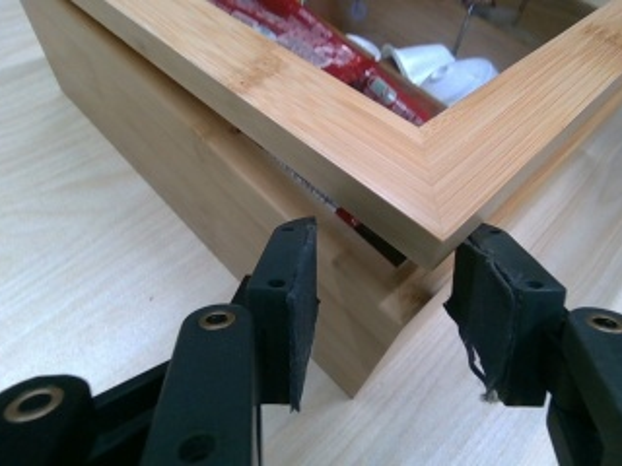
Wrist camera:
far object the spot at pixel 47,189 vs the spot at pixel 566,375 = the spot at pixel 47,189
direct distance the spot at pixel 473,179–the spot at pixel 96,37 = 15.0 cm
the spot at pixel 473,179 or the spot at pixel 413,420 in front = the spot at pixel 473,179
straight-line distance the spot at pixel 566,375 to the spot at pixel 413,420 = 10.8 cm
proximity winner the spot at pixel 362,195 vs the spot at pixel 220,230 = the spot at pixel 362,195
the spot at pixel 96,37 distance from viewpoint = 16.3 cm
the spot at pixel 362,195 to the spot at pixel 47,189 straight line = 18.4 cm
